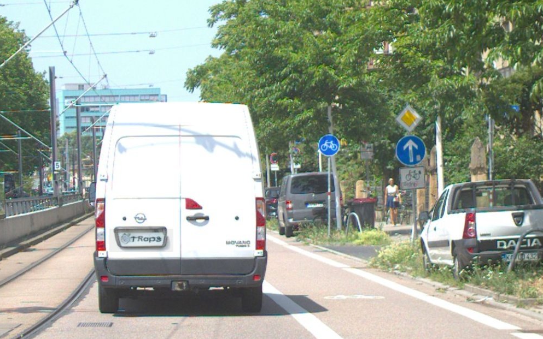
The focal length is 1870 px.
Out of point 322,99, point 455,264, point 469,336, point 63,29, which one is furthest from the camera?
point 322,99

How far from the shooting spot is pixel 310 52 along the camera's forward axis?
53.0 metres

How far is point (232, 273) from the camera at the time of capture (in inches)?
835

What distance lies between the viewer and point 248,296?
22073 mm

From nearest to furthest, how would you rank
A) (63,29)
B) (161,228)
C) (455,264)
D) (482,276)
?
(161,228) < (482,276) < (455,264) < (63,29)

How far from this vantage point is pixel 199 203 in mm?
21240

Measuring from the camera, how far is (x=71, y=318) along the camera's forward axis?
22.6 metres

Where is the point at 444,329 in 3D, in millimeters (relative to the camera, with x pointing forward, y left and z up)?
(20393, -1877, -1730)

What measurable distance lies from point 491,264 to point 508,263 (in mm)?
916

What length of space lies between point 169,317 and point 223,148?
2.28 metres

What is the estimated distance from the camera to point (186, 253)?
21.2 m

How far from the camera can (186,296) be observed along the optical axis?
2151 centimetres

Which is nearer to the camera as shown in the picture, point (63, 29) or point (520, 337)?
point (520, 337)

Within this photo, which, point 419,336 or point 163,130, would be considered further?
point 163,130

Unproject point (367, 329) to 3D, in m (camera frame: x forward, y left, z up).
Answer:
(20.44, -1.04, -1.73)

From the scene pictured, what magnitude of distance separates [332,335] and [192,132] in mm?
3190

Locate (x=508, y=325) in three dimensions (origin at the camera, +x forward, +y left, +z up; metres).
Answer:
(21.21, -2.67, -1.74)

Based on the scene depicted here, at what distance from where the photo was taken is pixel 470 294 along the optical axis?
27292mm

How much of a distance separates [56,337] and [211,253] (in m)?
2.59

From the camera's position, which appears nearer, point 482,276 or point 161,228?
point 161,228

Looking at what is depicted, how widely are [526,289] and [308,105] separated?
29.1 m

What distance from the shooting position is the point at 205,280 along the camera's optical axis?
2119cm

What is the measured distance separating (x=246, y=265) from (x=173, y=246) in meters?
0.86
